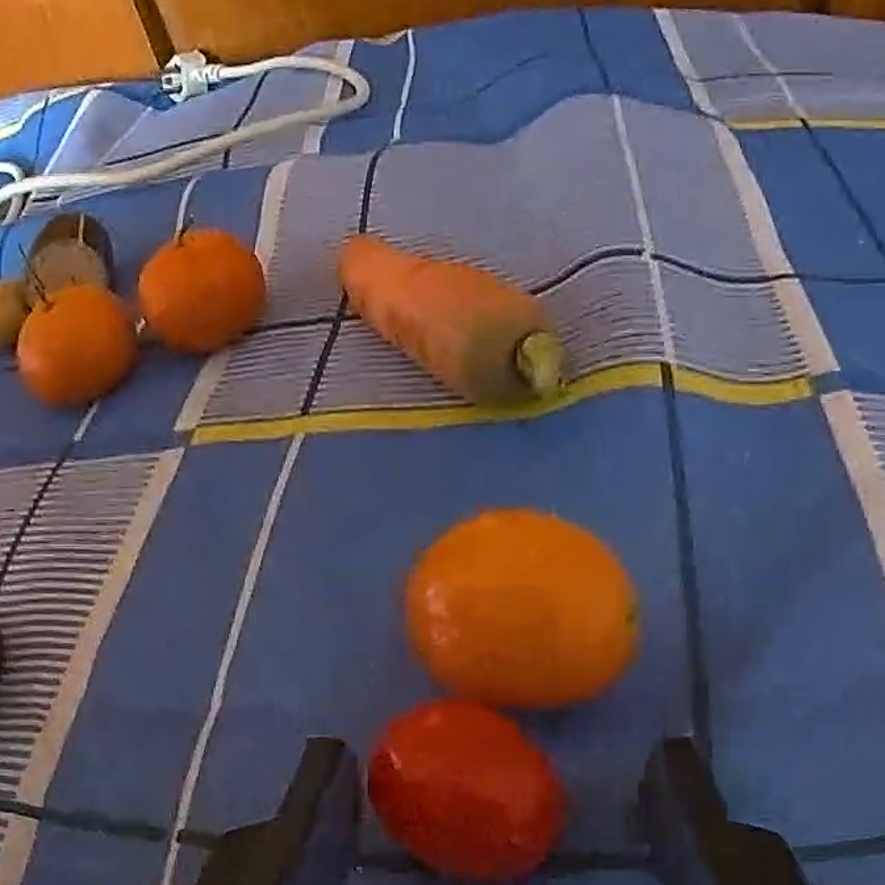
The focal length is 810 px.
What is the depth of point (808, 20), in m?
0.337
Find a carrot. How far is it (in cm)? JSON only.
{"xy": [468, 326], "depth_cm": 17.9}
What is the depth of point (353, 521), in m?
0.176
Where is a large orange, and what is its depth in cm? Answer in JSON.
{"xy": [520, 606], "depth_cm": 12.5}
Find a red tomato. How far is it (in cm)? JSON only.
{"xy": [462, 789], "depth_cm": 11.1}
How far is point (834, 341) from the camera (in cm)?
18.9
